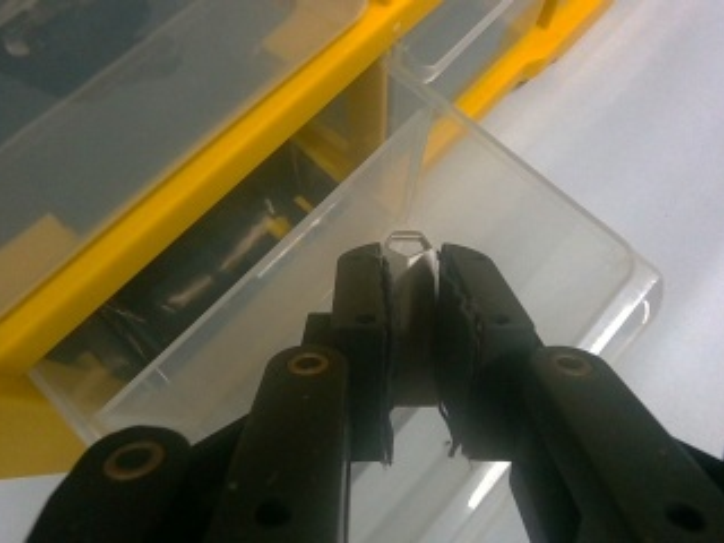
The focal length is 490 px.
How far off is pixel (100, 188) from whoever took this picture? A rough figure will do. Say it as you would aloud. ten centimetres
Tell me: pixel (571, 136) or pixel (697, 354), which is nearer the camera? pixel (697, 354)
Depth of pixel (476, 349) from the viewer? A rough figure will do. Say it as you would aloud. eight centimetres
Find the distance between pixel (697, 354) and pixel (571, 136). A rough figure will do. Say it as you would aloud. twelve centimetres
